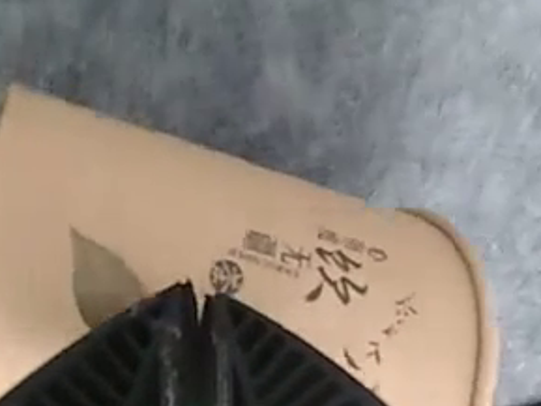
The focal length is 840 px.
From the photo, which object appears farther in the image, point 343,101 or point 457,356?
point 343,101

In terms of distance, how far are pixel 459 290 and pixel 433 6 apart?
69 millimetres

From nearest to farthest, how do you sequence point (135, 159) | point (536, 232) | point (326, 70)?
point (135, 159), point (326, 70), point (536, 232)

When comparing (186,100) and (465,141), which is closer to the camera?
(186,100)

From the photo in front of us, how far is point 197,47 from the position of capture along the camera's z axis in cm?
17.1

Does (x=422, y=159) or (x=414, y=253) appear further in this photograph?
(x=422, y=159)

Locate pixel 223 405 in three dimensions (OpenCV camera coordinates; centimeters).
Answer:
(-0.7, 2.8, 11.8)

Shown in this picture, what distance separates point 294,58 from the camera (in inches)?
7.11

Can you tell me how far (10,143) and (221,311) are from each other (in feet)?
0.161

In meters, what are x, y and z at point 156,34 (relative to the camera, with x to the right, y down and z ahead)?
(-0.023, -0.033, 0.166)

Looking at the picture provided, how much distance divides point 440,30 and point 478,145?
0.107ft

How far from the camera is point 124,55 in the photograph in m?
0.165

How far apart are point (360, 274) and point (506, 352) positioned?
0.105m

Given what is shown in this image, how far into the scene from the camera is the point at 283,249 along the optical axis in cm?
15.0

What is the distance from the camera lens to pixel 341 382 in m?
0.109

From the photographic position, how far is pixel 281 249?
0.150 meters

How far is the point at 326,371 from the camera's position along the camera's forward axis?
11.1cm

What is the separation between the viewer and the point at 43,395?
10.2cm

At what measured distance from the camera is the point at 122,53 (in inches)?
6.49

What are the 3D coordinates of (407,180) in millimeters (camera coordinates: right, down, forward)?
(33, -5, 205)

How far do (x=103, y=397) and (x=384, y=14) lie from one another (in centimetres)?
11.4

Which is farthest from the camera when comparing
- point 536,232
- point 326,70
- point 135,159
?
point 536,232

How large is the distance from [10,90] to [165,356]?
0.208 feet
